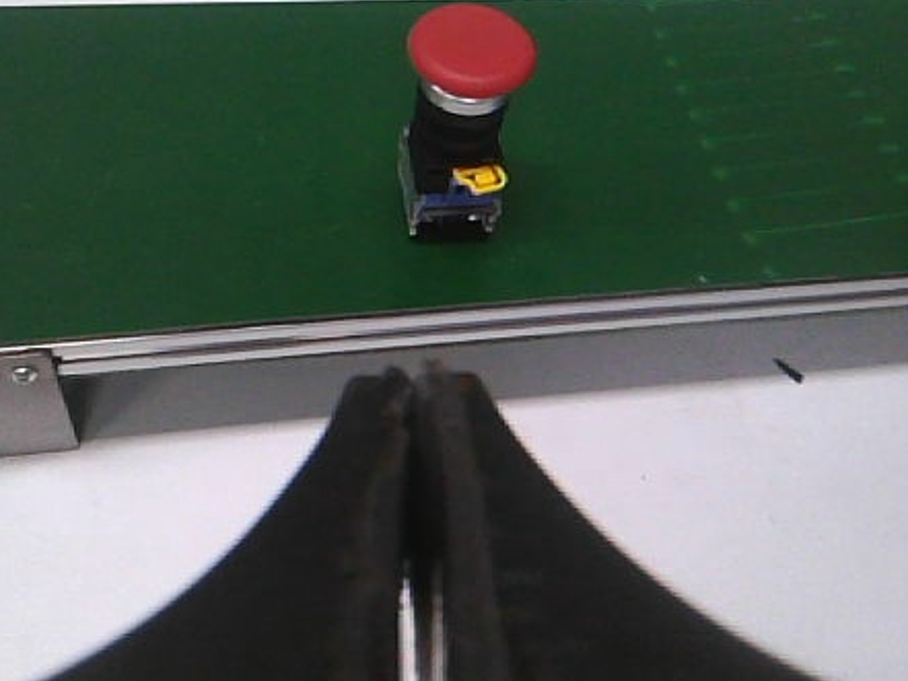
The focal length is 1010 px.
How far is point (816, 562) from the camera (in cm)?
36.6
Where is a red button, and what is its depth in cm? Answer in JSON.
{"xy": [472, 50], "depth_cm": 29.6}
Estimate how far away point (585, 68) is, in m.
0.41
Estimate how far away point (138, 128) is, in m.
0.36
